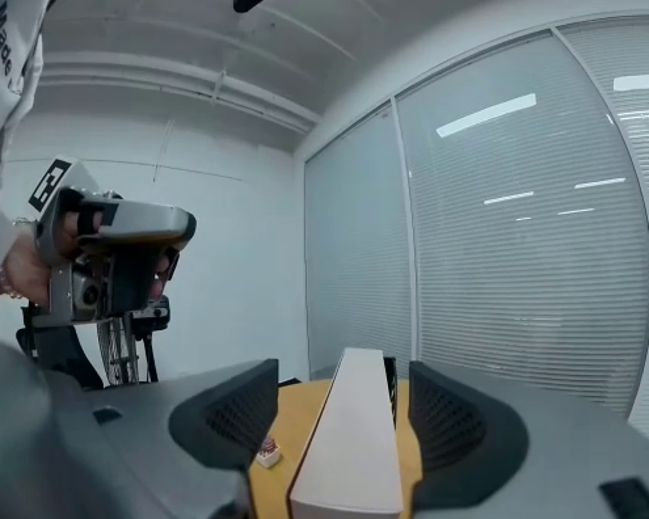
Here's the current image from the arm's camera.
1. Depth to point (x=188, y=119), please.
156 centimetres
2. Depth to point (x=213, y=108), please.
170 centimetres
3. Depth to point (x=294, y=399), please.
67 centimetres
